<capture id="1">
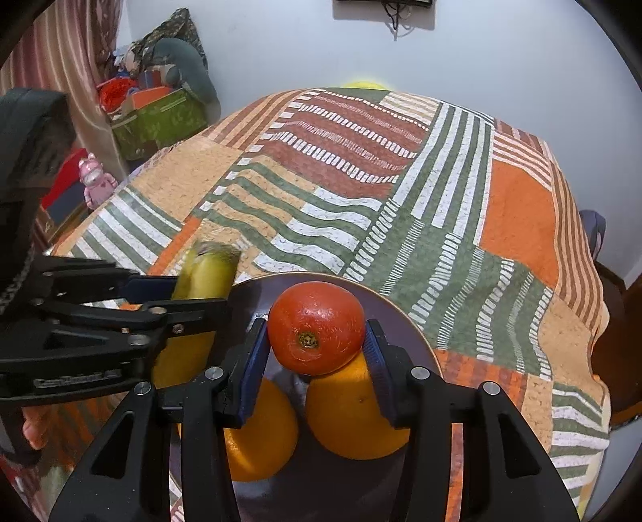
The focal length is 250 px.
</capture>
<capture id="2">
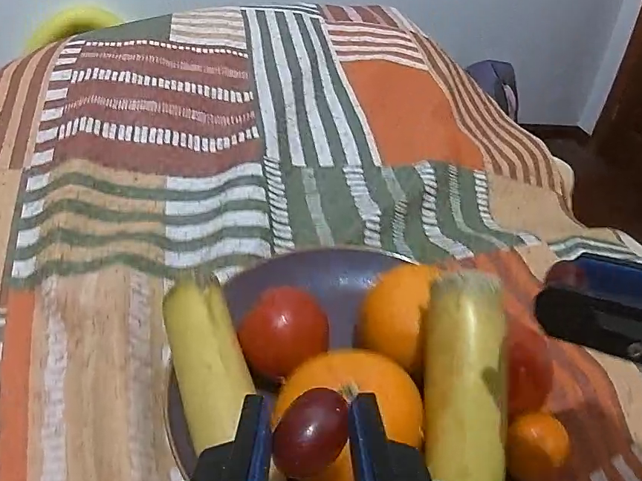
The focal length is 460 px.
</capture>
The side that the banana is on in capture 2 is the right.
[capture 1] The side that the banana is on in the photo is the left.
